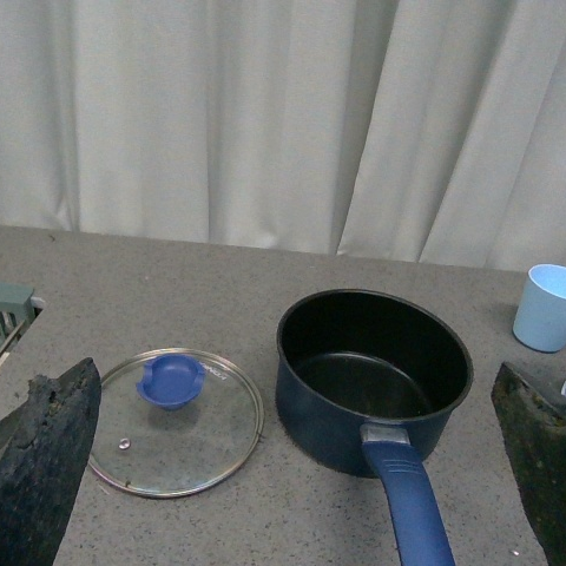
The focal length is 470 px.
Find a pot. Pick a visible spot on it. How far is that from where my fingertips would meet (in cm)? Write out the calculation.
Where the fingertips would meet: at (296, 376), depth ≈ 10.2 cm
Pot: at (374, 377), depth ≈ 49.1 cm
Forward = object depth - fingertip depth = 49.1 - 10.2 = 38.9 cm
Right of the fingertips ≈ 12.0 cm
Down from the fingertips ≈ 7.3 cm
Total distance = √(forward² + right² + down²) = √(38.9² + 12.0² + 7.3²) = 41.4 cm
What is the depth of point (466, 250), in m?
0.696
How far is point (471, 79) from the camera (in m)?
0.576
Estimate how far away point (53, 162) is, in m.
0.684
